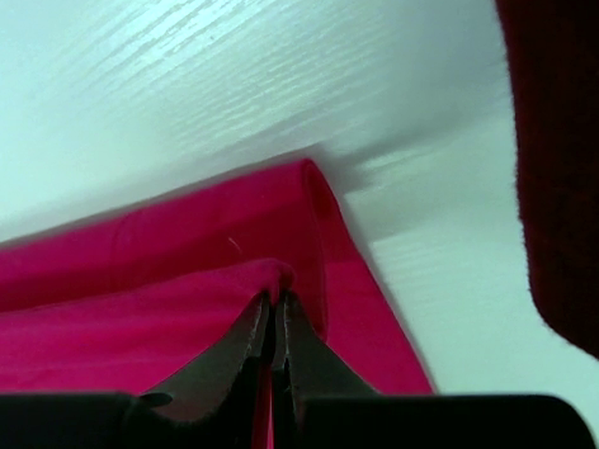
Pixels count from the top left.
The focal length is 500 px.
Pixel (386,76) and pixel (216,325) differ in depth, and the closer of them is pixel (386,76).
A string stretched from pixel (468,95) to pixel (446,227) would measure 5 cm.
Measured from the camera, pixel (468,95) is 14 cm away.
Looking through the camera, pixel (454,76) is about 14 cm away.
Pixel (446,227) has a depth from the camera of 17 cm.
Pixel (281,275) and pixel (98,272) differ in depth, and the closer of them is pixel (281,275).
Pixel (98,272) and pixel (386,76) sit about 14 cm from each other.
